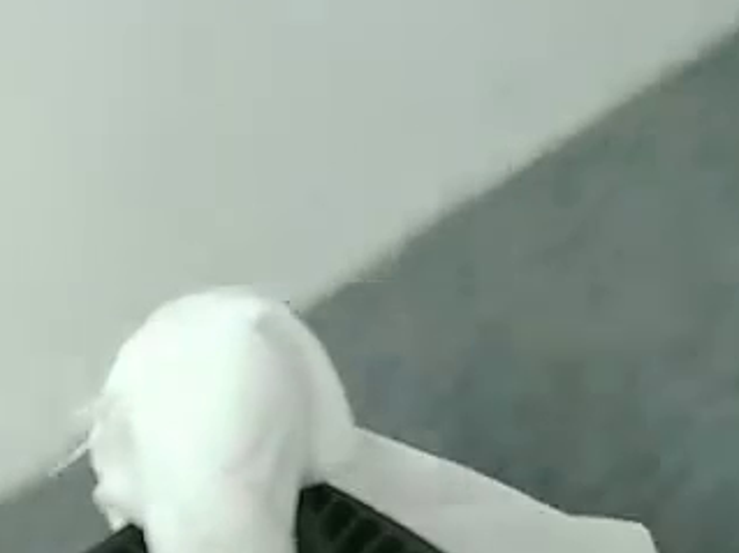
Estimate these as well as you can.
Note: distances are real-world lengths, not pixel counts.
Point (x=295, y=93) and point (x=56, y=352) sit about sixteen centimetres from each other.
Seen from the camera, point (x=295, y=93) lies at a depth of forty-nine centimetres.
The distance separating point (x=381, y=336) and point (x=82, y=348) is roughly fifteen centimetres.
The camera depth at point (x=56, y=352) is forty-eight centimetres.
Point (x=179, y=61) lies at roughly forty-five centimetres from the camera.
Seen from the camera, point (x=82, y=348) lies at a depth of forty-nine centimetres.
